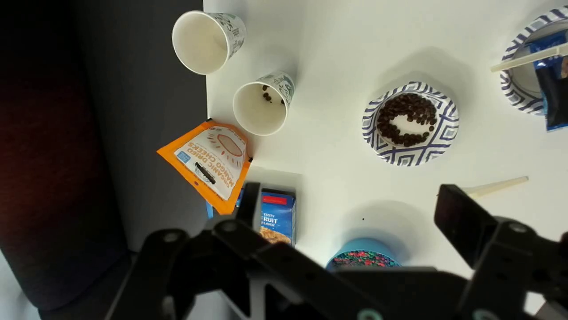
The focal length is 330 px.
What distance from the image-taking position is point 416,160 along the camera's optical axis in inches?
22.31

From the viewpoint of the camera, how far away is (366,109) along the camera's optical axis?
0.543m

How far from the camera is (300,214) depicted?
73.3 centimetres

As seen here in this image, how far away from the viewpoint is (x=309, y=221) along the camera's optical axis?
73.4 cm

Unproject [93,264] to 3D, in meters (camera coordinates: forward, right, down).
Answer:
(1.180, -0.699, 0.375)

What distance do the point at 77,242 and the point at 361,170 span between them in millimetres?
984

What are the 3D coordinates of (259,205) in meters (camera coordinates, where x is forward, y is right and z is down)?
(0.141, -0.011, 0.019)

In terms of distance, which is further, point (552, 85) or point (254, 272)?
point (552, 85)

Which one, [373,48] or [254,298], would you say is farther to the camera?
[373,48]

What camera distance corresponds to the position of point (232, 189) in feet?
1.849

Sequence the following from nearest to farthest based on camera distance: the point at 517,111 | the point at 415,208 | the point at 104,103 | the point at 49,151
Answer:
the point at 517,111 → the point at 415,208 → the point at 49,151 → the point at 104,103

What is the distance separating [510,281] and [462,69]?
510mm

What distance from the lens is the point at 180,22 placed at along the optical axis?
0.457 m

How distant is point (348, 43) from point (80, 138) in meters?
0.875

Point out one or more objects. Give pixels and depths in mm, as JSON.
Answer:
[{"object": "patterned paper bowl", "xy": [406, 155], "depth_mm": 577}, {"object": "blue box", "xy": [279, 213], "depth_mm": 689}, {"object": "pale spoon", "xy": [499, 185], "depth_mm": 588}]

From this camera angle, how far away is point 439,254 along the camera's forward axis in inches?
27.35

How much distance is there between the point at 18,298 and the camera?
100.0 cm
